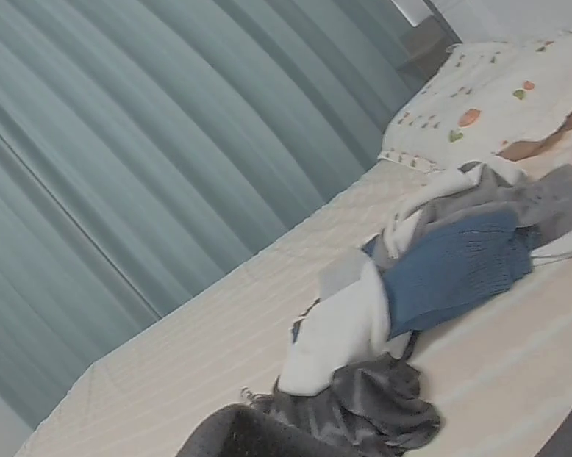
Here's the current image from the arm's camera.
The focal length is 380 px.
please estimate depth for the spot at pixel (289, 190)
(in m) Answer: 1.677
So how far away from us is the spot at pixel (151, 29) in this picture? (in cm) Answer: 148.7
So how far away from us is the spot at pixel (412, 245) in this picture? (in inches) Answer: 19.6
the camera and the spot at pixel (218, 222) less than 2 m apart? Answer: Yep.
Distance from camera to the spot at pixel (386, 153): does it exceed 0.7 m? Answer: Yep.
